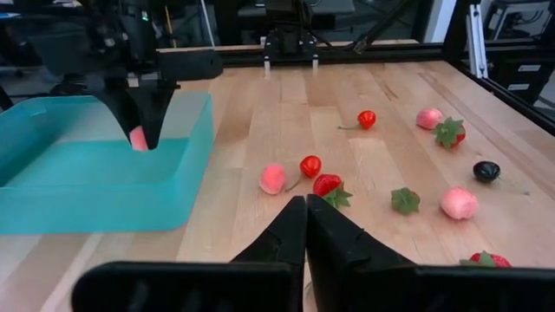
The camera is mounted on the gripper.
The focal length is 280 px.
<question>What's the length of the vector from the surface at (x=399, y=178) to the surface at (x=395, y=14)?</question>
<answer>roughly 0.422 m</answer>
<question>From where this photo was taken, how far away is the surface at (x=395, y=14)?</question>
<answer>roughly 0.574 m</answer>
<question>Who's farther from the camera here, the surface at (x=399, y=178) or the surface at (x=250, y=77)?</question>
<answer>the surface at (x=250, y=77)</answer>
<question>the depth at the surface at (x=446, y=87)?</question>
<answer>roughly 0.518 m</answer>
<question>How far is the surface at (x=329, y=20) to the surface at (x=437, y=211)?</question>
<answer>roughly 0.740 m</answer>
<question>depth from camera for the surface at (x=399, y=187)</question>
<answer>roughly 0.311 m</answer>
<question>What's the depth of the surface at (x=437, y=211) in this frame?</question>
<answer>roughly 0.279 m</answer>
